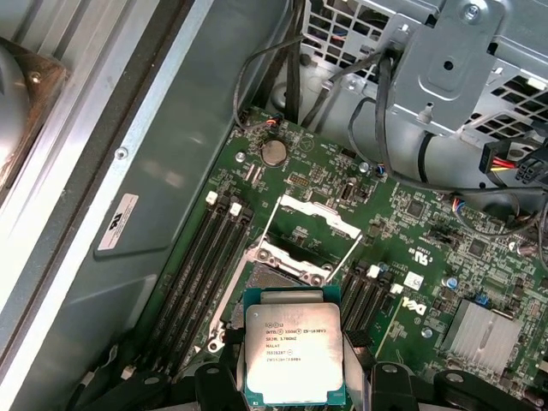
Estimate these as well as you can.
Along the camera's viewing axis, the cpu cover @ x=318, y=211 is 27 cm out.
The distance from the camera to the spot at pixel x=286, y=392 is 14 cm.
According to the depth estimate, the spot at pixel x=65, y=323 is 17 cm from the camera.
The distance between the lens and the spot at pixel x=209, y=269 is 27 cm.
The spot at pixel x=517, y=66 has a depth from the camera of 20 cm.
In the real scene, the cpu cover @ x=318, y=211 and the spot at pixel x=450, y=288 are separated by 12 cm, point to point.
